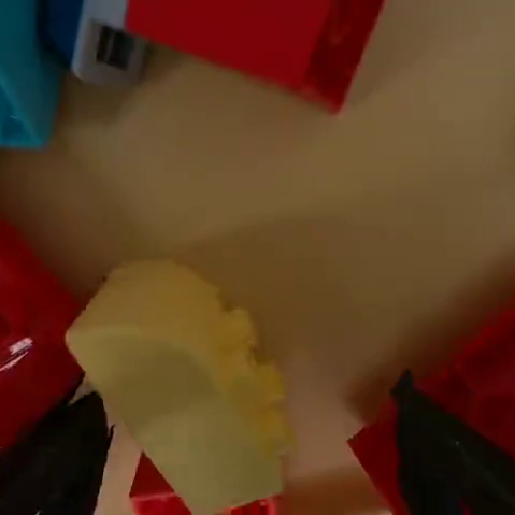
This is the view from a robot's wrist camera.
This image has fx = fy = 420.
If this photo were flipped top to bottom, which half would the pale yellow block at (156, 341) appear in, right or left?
left
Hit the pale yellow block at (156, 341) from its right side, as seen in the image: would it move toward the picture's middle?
no
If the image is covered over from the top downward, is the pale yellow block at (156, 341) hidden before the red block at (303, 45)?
no
